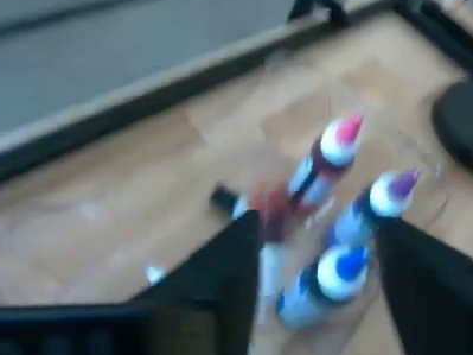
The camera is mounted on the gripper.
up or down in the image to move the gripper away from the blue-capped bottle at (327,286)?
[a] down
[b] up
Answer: b
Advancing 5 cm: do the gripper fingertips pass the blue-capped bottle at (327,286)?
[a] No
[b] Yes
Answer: a
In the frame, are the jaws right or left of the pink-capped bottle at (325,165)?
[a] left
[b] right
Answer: a
